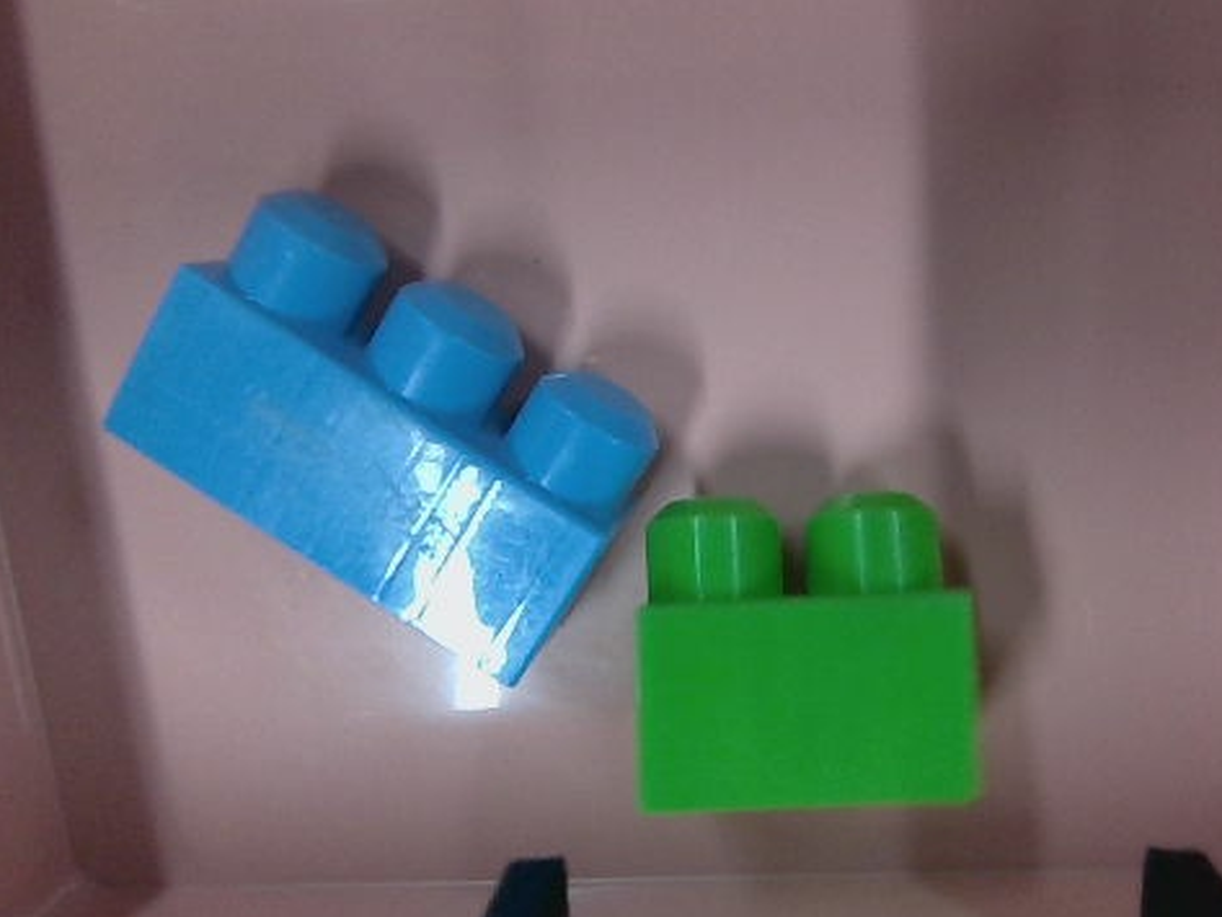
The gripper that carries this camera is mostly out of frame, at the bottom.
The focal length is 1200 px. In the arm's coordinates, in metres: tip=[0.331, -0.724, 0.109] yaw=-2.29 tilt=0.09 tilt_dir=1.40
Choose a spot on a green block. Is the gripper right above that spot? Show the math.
Green block: at (828, 696)
Spot straight below the gripper: (853, 727)
Gap right in the picture ≈ -0.005 m
Gap up in the picture ≈ 0.005 m
Picture right, in the arm's axes = (cos(yaw), sin(yaw)) = (cos(-2.29), sin(-2.29)) = (-0.659, -0.752)
Picture up, in the arm's axes = (-sin(yaw), cos(yaw)) = (0.752, -0.659)
Move = gap right * picture right + gap up * picture up = -0.005 * (-0.659, -0.752) + 0.005 * (0.752, -0.659) = (0.007, 0.000) m
Goal = tip + move = (0.331, -0.724) + (0.007, 0.000) = (0.338, -0.724) m
Length of the move = sqrt(0.007^2 + 0.000^2) = 0.007 m
Lined up (within 0.02 m)? 0.007 < 0.02, so yes
